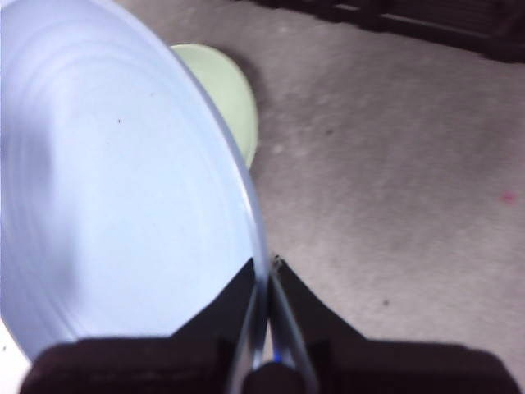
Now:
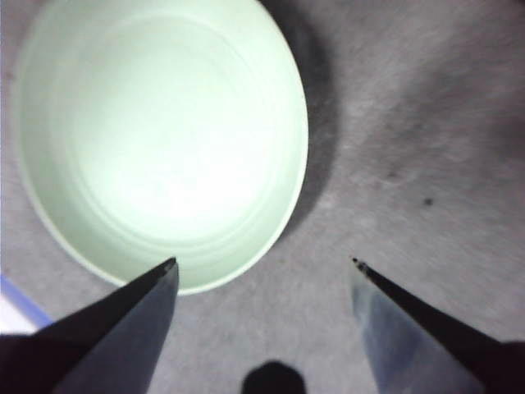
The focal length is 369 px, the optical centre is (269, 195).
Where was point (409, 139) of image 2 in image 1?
[312, 102]
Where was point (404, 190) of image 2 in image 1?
[316, 129]
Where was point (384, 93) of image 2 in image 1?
[294, 84]
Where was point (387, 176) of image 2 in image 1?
[306, 124]
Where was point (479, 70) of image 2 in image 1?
[335, 60]
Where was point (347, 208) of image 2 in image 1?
[290, 149]
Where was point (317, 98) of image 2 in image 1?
[263, 96]
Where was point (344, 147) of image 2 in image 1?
[281, 117]
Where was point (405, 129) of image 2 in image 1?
[309, 98]
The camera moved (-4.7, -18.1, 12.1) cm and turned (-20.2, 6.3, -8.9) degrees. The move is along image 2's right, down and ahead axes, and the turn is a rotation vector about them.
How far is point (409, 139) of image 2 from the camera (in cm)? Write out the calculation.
In image 1: (312, 102)
Lens distortion: small
Without the rotation = (312, 102) rotated by (20.2, -6.3, 8.9) degrees = (302, -48)
Disparity in y = -48 - 139 = -187 px
Pixels from centre = -48 - 195 = -243 px
Depth = (focal length * move down - pixels from centre * move ahead) / disparity = (369 * (-18.1) - (-243) * 12.1) / (-187) = (-6678.9 - (-2940.3)) / (-187) = -3738.6 / (-187) = 20.0 cm
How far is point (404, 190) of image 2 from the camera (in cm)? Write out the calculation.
In image 1: (316, 129)
Lens distortion: small
Without the rotation = (316, 129) rotated by (20.2, -6.3, 8.9) degrees = (300, -13)
Disparity in y = -13 - 190 = -203 px
Pixels from centre = -13 - 195 = -208 px
Depth = (focal length * move down - pixels from centre * move ahead) / disparity = (369 * (-18.1) - (-208) * 12.1) / (-203) = (-6678.9 - (-2516.8)) / (-203) = -4162.1 / (-203) = 20.5 cm
